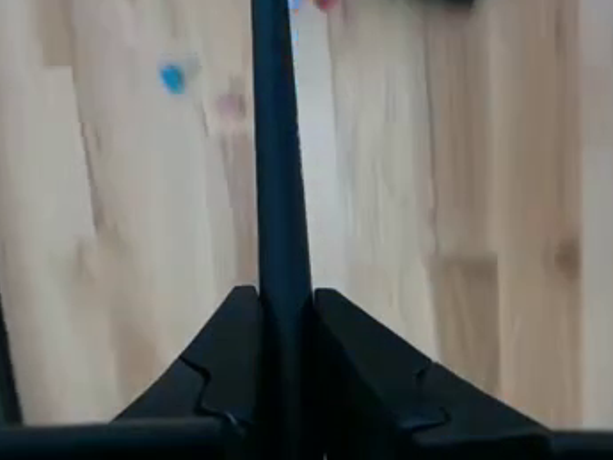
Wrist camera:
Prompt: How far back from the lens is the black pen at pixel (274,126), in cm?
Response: roughly 10.8 centimetres

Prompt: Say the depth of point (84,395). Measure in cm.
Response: roughly 42.6 centimetres

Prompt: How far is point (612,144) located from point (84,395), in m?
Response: roughly 0.387 metres

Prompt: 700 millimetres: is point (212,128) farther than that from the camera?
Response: no

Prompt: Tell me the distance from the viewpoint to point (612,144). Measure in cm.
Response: roughly 32.1 centimetres

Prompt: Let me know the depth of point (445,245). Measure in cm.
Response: roughly 35.0 centimetres

